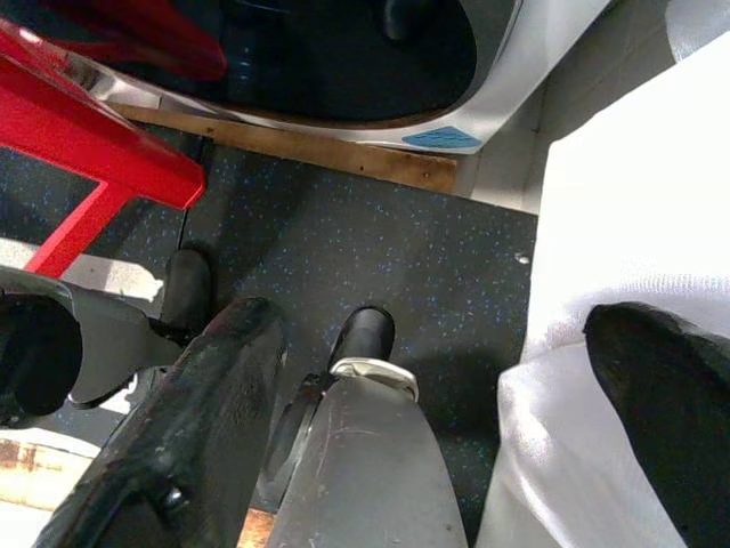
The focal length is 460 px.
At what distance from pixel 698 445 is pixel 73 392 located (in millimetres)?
391

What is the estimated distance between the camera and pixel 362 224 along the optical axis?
24.50 inches

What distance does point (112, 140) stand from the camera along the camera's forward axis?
470 millimetres

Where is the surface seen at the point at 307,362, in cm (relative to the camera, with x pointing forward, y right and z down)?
(63.3, -8.2, 12.7)

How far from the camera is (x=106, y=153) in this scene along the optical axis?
18.51 inches

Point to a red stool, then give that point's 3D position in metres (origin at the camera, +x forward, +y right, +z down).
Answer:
(80, 137), at (0.436, -0.273, -0.126)

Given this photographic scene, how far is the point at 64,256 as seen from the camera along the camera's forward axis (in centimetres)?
51.4

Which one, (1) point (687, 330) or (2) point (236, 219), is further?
(2) point (236, 219)

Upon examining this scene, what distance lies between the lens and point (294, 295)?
2.066ft

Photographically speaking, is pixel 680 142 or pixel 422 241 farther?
pixel 422 241

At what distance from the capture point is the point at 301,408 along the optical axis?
25.1 centimetres

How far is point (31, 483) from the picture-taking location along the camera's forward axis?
692 mm

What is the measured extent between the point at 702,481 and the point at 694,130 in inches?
6.30

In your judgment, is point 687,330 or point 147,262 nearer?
point 687,330

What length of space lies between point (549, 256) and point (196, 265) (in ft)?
1.555

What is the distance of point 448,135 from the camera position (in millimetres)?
570

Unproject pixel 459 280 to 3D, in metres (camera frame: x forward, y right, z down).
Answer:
(0.621, 0.124, 0.014)

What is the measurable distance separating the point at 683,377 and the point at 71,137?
0.504m
